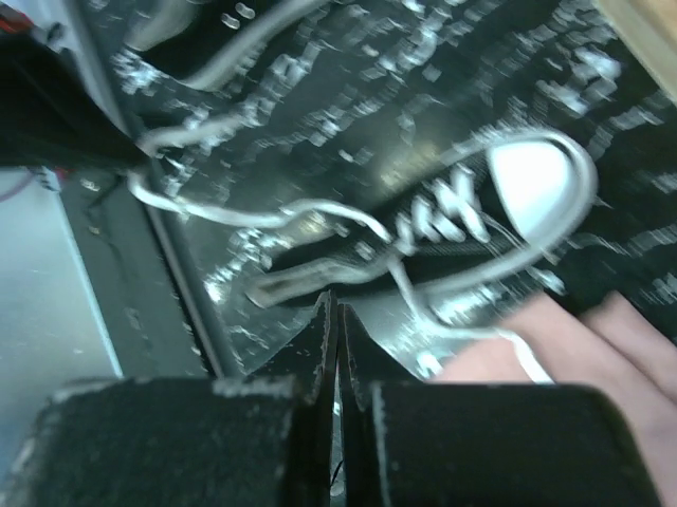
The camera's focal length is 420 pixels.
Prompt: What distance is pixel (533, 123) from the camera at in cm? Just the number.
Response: 30

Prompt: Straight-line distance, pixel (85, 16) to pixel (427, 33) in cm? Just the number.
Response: 44

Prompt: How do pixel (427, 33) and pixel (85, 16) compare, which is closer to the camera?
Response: pixel (427, 33)

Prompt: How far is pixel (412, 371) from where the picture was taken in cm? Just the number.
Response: 34

